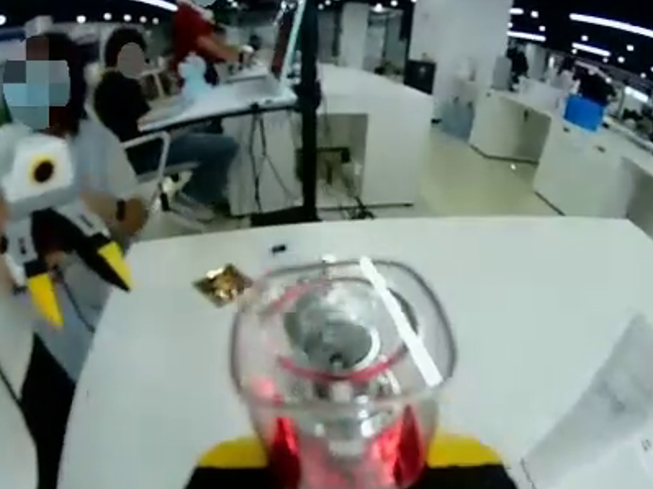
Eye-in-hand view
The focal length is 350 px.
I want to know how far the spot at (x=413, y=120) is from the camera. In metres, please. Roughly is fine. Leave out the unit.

1.86

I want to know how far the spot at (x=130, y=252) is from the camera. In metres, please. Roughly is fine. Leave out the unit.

0.48

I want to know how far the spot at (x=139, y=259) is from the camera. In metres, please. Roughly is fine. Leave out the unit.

0.46

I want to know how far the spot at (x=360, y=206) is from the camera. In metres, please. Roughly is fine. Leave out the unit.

2.10

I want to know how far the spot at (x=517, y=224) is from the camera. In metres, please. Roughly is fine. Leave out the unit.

0.58

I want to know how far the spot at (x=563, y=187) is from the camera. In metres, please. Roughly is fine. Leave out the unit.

2.25

